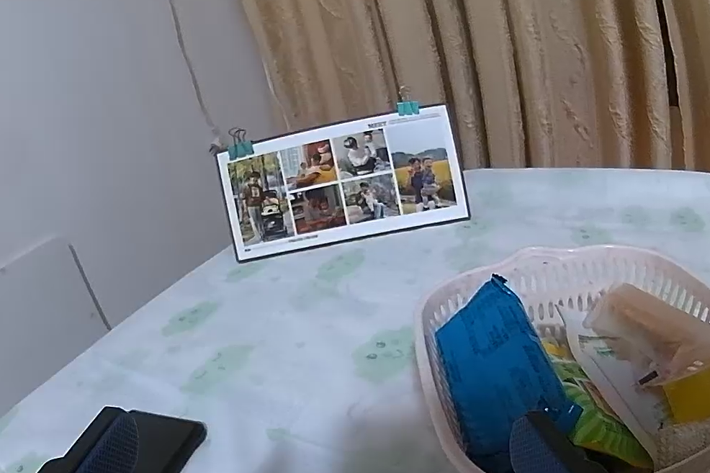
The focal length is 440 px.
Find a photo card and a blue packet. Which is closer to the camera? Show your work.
Photo card: pixel (345, 186), depth ≈ 51.3 cm
Blue packet: pixel (493, 362), depth ≈ 18.2 cm
Comparison: 18.2 < 51.3
Closer: blue packet
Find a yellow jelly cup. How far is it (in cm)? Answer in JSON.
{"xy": [694, 387], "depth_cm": 13.5}
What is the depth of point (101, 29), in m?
0.79
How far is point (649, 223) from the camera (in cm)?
38.1
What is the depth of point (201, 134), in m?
1.06
